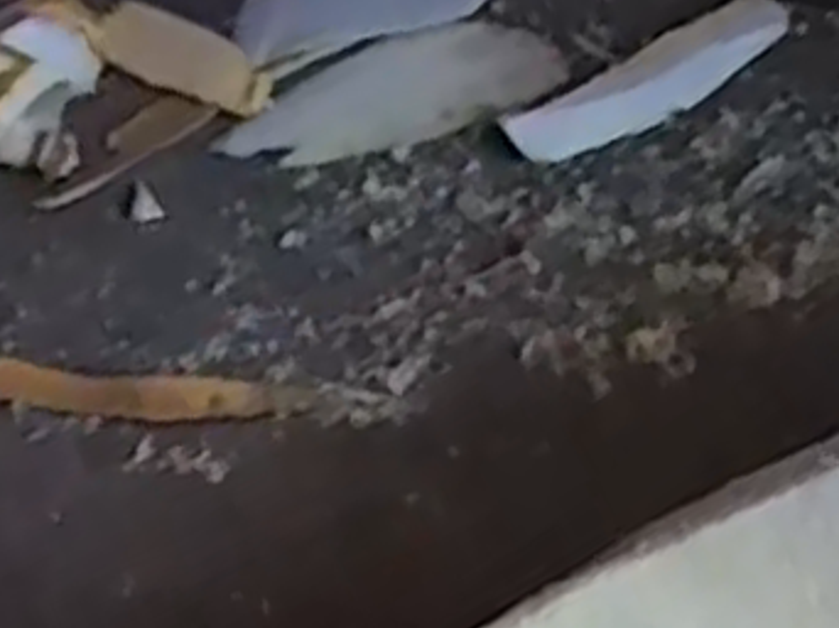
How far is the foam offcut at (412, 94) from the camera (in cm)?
83.2
